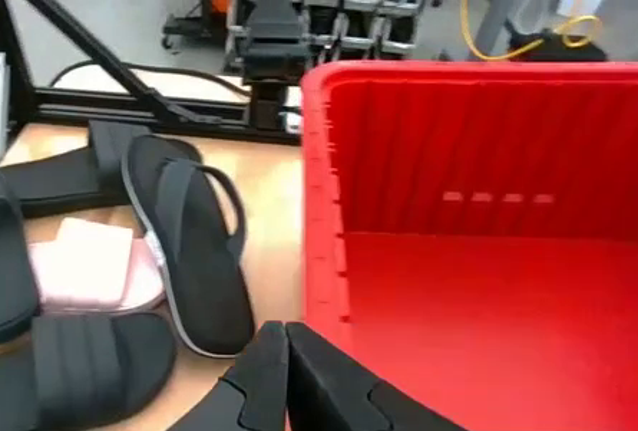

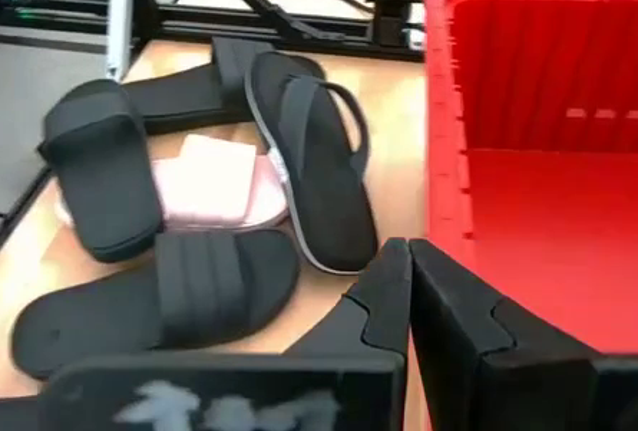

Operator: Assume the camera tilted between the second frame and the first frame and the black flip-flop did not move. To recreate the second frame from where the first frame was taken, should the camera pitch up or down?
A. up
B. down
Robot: B. down
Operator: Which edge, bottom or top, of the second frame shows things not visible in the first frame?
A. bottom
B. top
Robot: A. bottom
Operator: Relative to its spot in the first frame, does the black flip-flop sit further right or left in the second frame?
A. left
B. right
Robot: B. right
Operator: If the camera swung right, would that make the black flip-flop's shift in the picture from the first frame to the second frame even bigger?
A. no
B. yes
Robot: A. no
